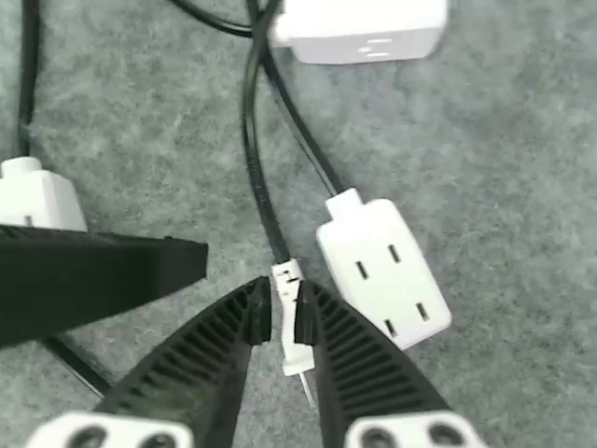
**How far into the scene is the surface at [346, 315], counting from the camera?
A. 4.4 inches B. 6.9 inches**
A

**i need the depth for the surface at [61, 426]
A. 2.8 inches B. 6.4 inches C. 4.2 inches D. 9.7 inches**
A

**What's the straight distance from the surface at [581, 281] over to the surface at [457, 434]?
A. 2.7 inches B. 4.8 inches C. 0.8 inches D. 1.5 inches**
B

**Where along the depth axis is the surface at [256, 121], counting from the camera?
A. 3.3 inches B. 1.7 inches C. 6.2 inches D. 11.9 inches**
C

**Which of the surface at [457, 434] or the surface at [581, 281] is the shorter distance from the camera?
A. the surface at [457, 434] B. the surface at [581, 281]**
A

